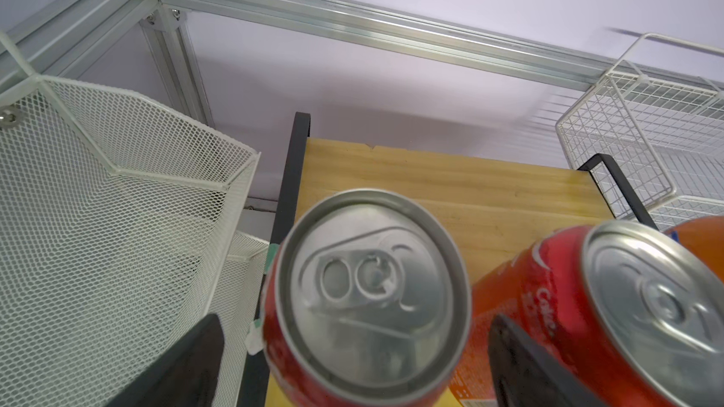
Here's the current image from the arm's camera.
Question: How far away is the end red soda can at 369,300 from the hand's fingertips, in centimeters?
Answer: Approx. 2.6cm

